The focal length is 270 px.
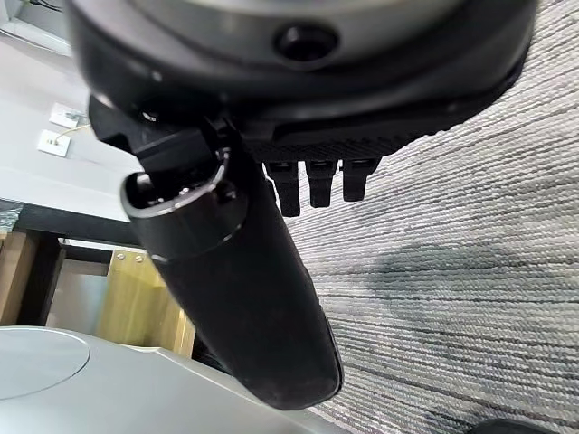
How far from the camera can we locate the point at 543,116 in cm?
15.0

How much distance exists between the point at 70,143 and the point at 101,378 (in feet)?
3.810

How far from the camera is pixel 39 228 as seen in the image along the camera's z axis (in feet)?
0.890

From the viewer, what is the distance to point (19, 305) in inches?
12.49

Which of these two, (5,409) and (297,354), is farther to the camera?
(5,409)

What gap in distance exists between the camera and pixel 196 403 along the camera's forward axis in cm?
13.1

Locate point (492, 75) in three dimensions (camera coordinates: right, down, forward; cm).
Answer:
(3.4, -2.5, 4.5)

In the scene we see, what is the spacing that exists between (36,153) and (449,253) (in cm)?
124.5

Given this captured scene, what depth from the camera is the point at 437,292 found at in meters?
0.179

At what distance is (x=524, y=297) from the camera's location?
0.141 m

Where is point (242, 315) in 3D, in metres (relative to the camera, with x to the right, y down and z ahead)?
(-0.011, 0.022, 0.067)

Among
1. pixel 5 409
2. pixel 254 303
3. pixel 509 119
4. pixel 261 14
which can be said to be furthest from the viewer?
pixel 509 119

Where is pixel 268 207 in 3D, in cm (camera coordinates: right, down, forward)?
(-0.5, -0.5, 6.5)

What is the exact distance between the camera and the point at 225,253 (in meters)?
0.060

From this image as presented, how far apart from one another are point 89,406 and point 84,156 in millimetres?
1170

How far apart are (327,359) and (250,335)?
26 millimetres

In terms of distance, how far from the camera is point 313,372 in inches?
3.03

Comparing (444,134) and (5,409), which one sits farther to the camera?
(444,134)

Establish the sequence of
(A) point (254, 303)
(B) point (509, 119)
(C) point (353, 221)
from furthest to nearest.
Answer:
(C) point (353, 221) → (B) point (509, 119) → (A) point (254, 303)

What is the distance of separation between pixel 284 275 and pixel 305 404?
4.4cm

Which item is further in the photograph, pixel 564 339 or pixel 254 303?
pixel 564 339

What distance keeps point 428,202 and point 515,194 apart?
0.050m

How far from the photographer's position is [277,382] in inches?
2.98
